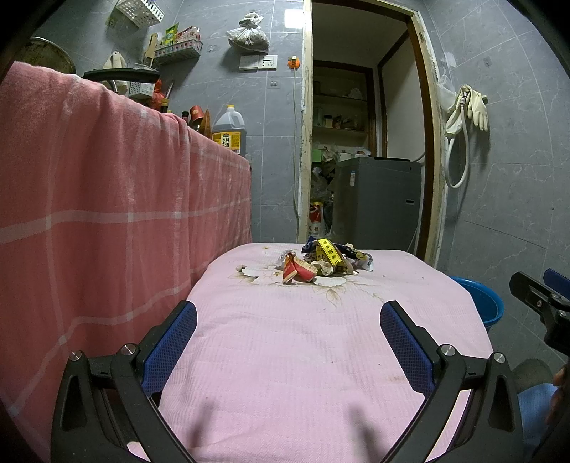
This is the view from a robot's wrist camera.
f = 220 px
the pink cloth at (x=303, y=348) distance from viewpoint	19.4 centimeters.
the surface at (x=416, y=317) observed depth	22.6 centimeters.
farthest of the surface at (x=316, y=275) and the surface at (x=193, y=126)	The surface at (x=193, y=126).
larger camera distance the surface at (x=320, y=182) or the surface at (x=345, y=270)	The surface at (x=320, y=182).
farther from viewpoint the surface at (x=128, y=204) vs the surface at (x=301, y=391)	The surface at (x=128, y=204).
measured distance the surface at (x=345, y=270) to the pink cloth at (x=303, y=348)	18.7 centimeters.
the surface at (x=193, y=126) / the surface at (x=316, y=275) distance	79.4 centimeters.
